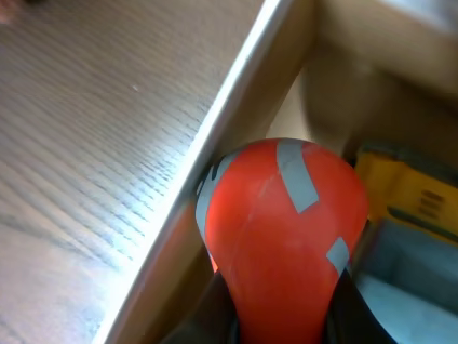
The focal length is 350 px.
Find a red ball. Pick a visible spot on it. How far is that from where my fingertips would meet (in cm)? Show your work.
Where the fingertips would meet: pixel (279, 276), depth ≈ 9.5 cm
Red ball: pixel (281, 199), depth ≈ 7.5 cm
Forward = object depth − fingertip depth = 7.5 − 9.5 = -2.0 cm
Right of the fingertips ≈ 0.1 cm
Down from the fingertips ≈ -2.4 cm
Straight-line distance = √(forward² + right² + down²) = √((-2.0)² + 0.1² + (-2.4)²) = 3.1 cm
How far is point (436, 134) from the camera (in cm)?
17.0
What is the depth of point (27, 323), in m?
0.208
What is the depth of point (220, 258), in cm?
7.5
